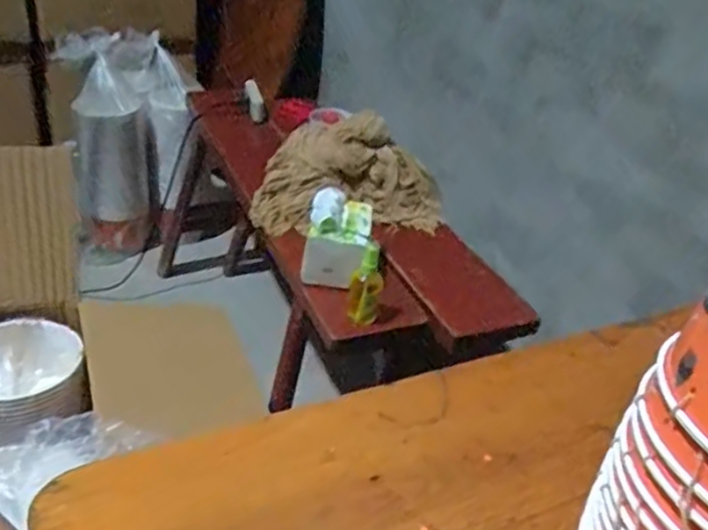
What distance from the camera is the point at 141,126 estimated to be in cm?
169.5

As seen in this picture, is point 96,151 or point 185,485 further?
point 96,151

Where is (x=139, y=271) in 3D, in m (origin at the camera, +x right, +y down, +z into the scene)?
(-0.575, 0.018, 1.745)

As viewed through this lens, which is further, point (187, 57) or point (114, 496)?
point (187, 57)

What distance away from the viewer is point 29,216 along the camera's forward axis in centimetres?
89.9

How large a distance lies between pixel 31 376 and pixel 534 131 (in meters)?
0.948

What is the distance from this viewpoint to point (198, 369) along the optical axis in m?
1.096

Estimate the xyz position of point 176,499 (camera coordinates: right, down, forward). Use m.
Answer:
(-0.116, 0.154, 0.427)

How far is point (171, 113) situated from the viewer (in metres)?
1.647

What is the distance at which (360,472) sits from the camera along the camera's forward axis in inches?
18.16

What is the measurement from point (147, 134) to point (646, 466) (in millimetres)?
1583

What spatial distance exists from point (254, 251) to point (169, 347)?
0.779m

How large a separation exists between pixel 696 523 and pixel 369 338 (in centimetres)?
67.1

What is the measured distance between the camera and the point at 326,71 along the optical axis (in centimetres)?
171.0

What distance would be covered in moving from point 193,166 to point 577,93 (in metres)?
0.937

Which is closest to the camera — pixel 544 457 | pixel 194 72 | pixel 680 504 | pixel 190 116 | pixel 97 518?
pixel 680 504

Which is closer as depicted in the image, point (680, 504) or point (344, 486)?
point (680, 504)

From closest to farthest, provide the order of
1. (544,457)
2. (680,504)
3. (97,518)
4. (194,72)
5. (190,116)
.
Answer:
(680,504) → (97,518) → (544,457) → (190,116) → (194,72)

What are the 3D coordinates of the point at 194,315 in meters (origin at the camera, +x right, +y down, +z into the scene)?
(-0.259, 0.082, 1.059)

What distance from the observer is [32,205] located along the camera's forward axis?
894 mm

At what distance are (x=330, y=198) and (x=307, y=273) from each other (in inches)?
4.87

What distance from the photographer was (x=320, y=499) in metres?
0.437

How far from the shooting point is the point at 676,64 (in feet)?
3.048
